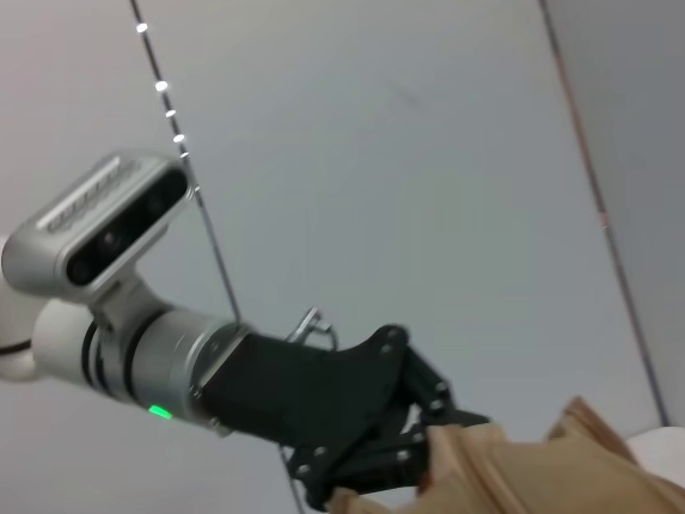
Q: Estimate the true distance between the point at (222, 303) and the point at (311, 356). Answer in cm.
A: About 39.5 cm, straight-line.
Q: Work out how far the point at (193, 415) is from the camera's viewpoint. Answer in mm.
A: Roughly 376 mm from the viewpoint.
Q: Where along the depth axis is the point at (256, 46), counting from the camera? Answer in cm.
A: Roughly 73.9 cm.
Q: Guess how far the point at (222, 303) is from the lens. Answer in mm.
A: About 747 mm from the camera.
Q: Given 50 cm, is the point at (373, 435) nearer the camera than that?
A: yes
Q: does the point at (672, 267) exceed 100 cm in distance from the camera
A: no
